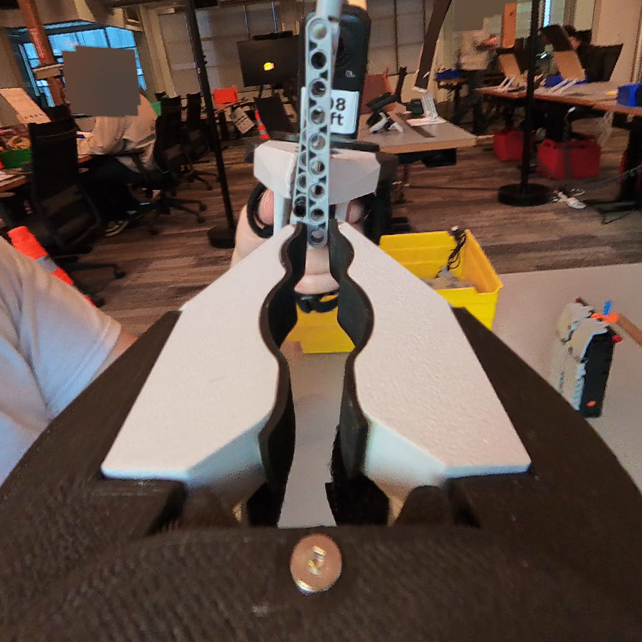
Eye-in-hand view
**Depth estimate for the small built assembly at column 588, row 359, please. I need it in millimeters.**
453 mm

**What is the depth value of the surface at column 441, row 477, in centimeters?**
6.7 cm

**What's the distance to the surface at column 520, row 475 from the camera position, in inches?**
2.6 in

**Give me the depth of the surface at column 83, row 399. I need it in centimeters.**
7.7 cm

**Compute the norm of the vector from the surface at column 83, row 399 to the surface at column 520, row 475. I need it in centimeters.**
7.1 cm

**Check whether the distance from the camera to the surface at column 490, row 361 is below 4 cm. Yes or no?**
no

